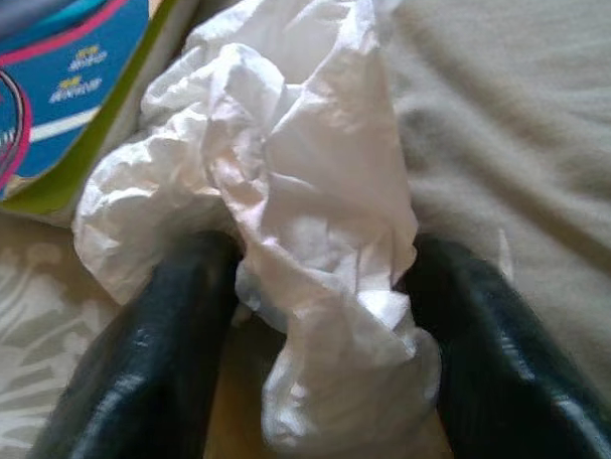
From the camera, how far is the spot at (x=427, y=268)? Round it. 0.09 meters
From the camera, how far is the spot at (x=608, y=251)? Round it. 0.09 meters
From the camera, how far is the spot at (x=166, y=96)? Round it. 0.10 meters
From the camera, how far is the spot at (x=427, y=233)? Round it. 0.09 meters
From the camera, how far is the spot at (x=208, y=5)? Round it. 0.12 meters
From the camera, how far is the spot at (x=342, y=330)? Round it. 0.07 meters
